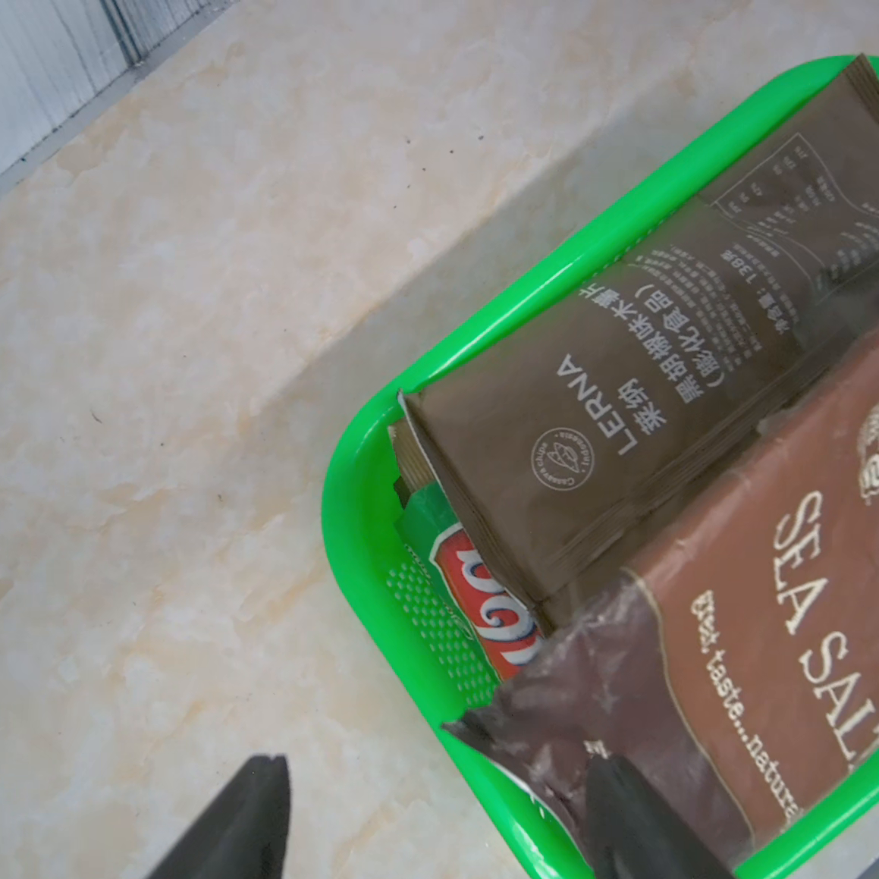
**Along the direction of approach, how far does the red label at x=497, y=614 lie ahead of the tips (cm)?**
Approx. 11 centimeters.

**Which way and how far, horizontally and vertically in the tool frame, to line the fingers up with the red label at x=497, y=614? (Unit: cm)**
Right 3 centimeters, down 6 centimeters.

